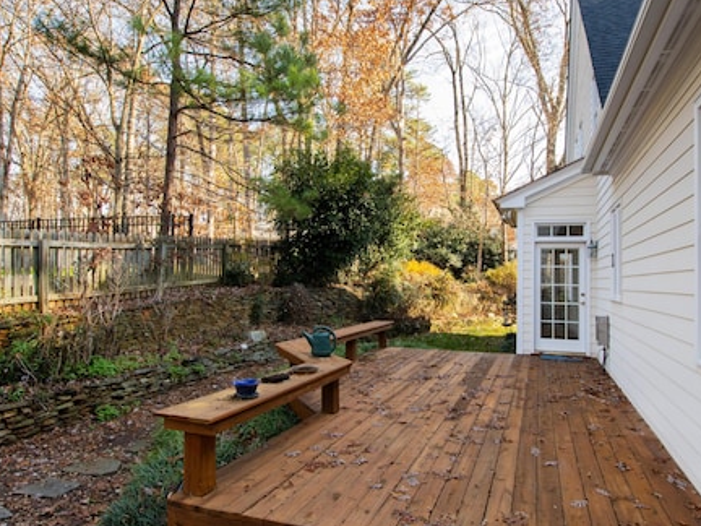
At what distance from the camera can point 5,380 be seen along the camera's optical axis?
5.29 meters

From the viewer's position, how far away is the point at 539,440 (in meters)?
3.37

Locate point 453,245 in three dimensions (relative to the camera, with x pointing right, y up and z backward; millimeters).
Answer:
(3459, 546, -15381)

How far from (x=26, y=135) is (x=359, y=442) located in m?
21.2

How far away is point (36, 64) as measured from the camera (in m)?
15.0

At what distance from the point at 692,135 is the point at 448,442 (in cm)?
259

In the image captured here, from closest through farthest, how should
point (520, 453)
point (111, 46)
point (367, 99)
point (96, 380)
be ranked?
point (520, 453), point (96, 380), point (111, 46), point (367, 99)

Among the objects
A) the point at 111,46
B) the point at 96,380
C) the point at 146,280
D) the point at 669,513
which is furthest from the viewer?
the point at 111,46

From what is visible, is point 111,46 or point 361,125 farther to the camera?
point 361,125

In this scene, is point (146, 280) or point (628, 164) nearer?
point (628, 164)

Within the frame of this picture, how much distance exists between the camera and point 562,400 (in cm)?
451

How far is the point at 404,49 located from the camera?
16.6 meters

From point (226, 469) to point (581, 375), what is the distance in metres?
4.58

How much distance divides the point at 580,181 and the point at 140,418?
704 centimetres

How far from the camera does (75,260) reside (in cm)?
704

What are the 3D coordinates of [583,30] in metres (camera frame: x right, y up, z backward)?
(4.07, 4.04, -8.02)

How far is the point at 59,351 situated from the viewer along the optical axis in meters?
5.73

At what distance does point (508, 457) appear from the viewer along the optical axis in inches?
121

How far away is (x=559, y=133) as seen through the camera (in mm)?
19659

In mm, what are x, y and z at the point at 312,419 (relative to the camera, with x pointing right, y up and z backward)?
(-308, -1337, -4014)

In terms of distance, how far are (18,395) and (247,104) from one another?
5.86m

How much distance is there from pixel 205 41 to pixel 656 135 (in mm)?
8379

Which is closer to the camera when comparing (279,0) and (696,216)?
(696,216)
